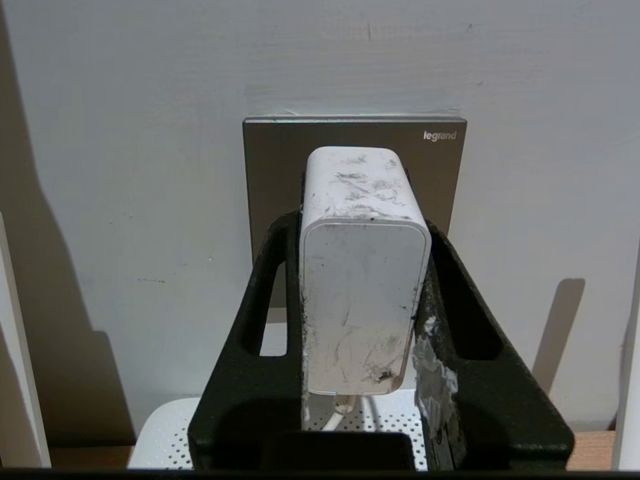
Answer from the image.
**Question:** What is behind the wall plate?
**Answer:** a pale painted wall

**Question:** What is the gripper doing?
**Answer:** plugging in or unplugging a charger

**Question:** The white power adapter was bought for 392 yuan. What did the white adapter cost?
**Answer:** 392 yuan

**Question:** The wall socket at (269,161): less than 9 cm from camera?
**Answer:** no

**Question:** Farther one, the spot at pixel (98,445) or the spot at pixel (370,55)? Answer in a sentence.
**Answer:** Between the spot at pixel (98,445) and the spot at pixel (370,55), the more distant from the lens is the spot at pixel (98,445).

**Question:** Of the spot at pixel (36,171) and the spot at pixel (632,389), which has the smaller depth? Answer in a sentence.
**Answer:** Looking at the spot at pixel (36,171) and the spot at pixel (632,389), what sits nearer the lens is the spot at pixel (632,389).

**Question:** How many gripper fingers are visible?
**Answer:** two

